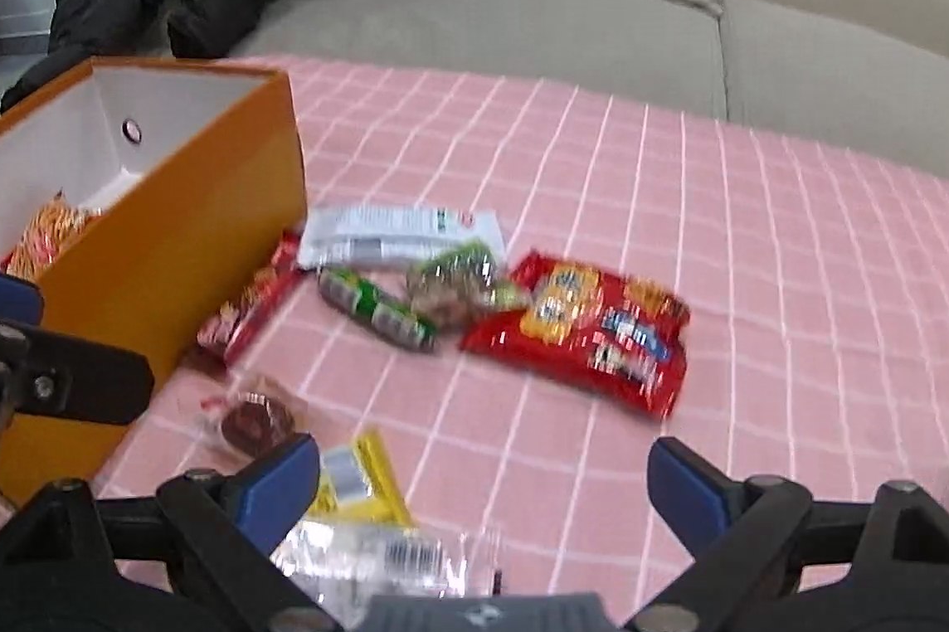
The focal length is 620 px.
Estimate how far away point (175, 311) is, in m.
0.319
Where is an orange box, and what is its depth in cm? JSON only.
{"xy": [187, 152], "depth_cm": 30.0}
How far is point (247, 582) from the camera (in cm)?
6.3
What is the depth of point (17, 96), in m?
0.587
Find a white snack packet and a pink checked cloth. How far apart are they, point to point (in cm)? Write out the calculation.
White snack packet: at (367, 238), depth ~ 40.2 cm
Pink checked cloth: at (874, 309), depth ~ 38.7 cm
Offset across the image ~ 36.2 cm
Depth offset = 40.2 - 38.7 = 1.5 cm
Total distance = sqrt(offset across the image**2 + depth offset**2) = sqrt(36.2**2 + 1.5**2) = 36.2 cm
